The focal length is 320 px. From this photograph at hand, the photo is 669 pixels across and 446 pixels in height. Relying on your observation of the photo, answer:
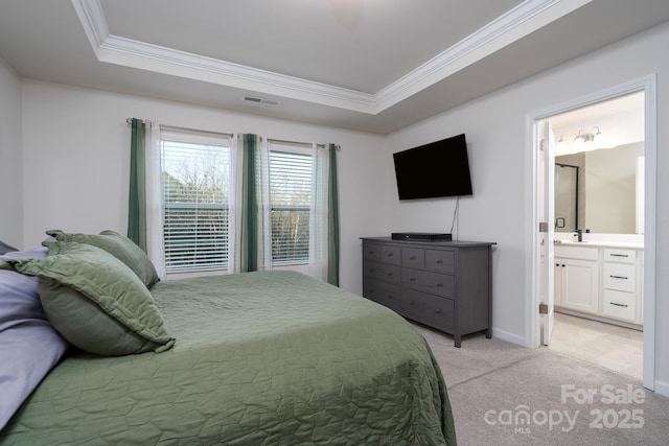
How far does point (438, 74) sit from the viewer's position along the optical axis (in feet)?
9.39

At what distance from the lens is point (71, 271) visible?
97cm

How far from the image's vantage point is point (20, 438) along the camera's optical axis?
2.47 ft

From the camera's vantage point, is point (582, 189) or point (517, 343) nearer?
point (517, 343)

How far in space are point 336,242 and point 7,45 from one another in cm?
328

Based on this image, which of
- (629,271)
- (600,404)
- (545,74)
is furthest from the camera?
(629,271)

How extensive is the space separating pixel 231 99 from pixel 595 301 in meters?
4.51

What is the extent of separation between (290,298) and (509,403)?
147 cm

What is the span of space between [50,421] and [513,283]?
318 centimetres

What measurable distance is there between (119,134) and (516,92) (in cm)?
373

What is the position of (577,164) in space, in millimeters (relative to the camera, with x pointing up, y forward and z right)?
(779, 4234, 3235)

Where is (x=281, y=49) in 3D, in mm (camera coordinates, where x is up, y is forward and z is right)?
(1477, 2707, -449)

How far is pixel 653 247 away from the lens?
2037 mm

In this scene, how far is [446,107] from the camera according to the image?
11.4 feet

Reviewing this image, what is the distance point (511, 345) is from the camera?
284cm

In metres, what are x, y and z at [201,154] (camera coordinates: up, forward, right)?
(0.74, 3.39, -1.42)

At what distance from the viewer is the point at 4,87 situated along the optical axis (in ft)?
7.92

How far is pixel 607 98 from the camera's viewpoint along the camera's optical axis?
2.28 metres

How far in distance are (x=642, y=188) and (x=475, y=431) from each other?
3698 mm

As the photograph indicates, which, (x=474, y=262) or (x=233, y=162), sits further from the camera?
(x=233, y=162)

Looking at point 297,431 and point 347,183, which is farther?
point 347,183

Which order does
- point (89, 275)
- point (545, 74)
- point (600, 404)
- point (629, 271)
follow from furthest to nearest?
point (629, 271)
point (545, 74)
point (600, 404)
point (89, 275)

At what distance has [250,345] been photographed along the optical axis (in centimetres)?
114
